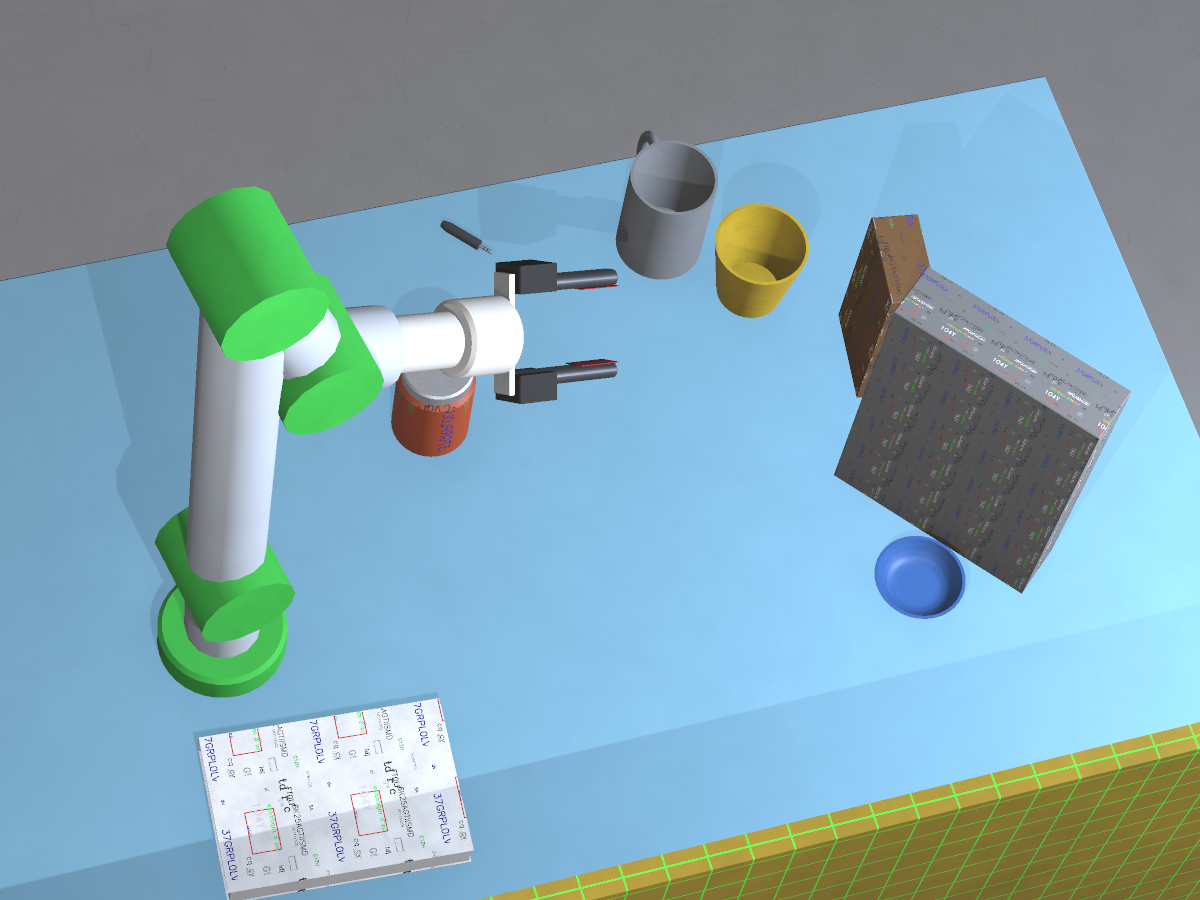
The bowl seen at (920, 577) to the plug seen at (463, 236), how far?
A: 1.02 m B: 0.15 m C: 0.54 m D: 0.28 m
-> C
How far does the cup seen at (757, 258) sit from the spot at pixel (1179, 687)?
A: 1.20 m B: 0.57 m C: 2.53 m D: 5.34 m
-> B
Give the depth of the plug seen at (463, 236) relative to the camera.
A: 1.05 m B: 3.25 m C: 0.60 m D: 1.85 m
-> B
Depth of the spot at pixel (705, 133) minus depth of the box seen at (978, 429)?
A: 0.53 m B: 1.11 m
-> B
